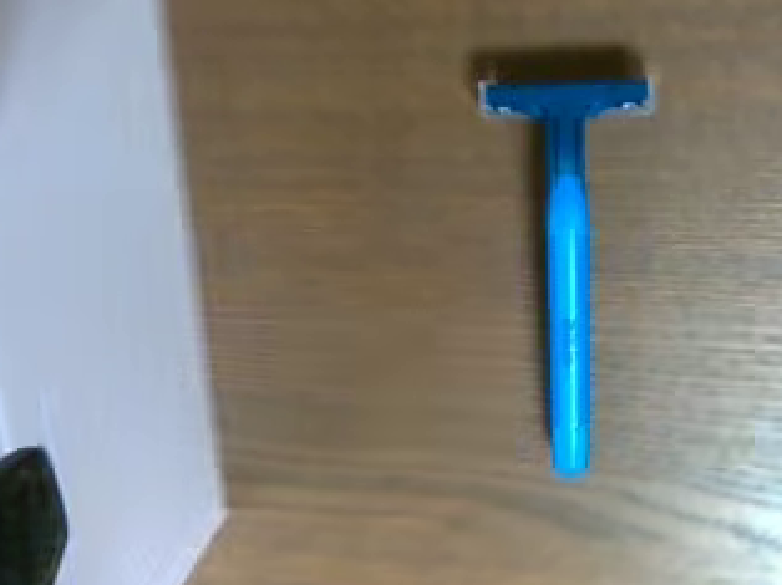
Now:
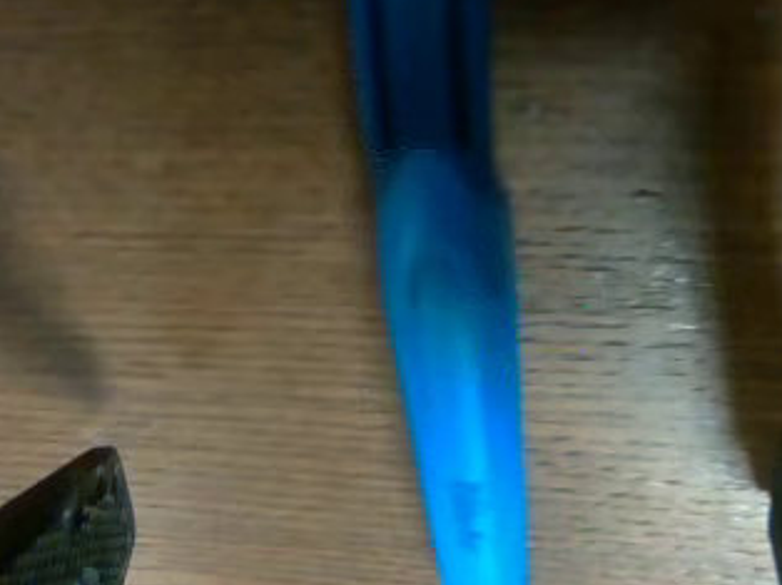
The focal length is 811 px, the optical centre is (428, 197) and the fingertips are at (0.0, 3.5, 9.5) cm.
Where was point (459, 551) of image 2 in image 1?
[562, 363]
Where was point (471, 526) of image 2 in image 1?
[569, 348]
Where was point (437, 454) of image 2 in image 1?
[557, 302]
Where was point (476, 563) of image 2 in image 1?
[569, 373]
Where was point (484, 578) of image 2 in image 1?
[573, 386]
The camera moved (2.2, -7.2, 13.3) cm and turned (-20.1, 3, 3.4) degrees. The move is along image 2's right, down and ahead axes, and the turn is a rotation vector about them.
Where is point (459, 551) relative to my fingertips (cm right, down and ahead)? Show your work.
Same point in image 1: (562, 363)
Lens distortion: small
Without the rotation = (562, 363) rotated by (20.1, -3, -3.4) degrees = (518, 68)
Disparity in y = 68 - 551 = -483 px
Pixels from centre = 68 - 197 = -129 px
Depth = (focal length * move down - pixels from centre * move ahead) / disparity = (811 * (-7.2) - (-129) * 13.3) / (-483) = (-5839.2 - (-1715.7)) / (-483) = -4123.5 / (-483) = 8.5 cm
Right of the camera = (x - centre x) * depth / focal length = (459 - 428) * 8.5 / 811 = 0.3 cm
Down from the camera = (y - centre y) * depth / focal length = (551 - 197) * 8.5 / 811 = 3.7 cm
From the fingertips = (right, down, depth) - fingertips = (0.3, 3.7, 8.5) - (0.0, 3.5, 9.5) = (0.3, 0.2, -1.0) cm
Between the fingers? yes
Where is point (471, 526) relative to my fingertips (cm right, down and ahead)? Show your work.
Same point in image 1: (569, 348)
Lens distortion: small
Without the rotation = (569, 348) rotated by (20.1, -3, -3.4) degrees = (525, 53)
Disparity in y = 53 - 526 = -473 px
Pixels from centre = 53 - 197 = -144 px
Depth = (focal length * move down - pixels from centre * move ahead) / disparity = (811 * (-7.2) - (-144) * 13.3) / (-473) = (-5839.2 - (-1915.2)) / (-473) = -3924 / (-473) = 8.3 cm
Right of the camera = (x - centre x) * depth / focal length = (471 - 428) * 8.3 / 811 = 0.4 cm
Down from the camera = (y - centre y) * depth / focal length = (526 - 197) * 8.3 / 811 = 3.4 cm
From the fingertips = (right, down, depth) - fingertips = (0.4, 3.4, 8.3) - (0.0, 3.5, 9.5) = (0.4, -0.1, -1.2) cm
Between the fingers? yes
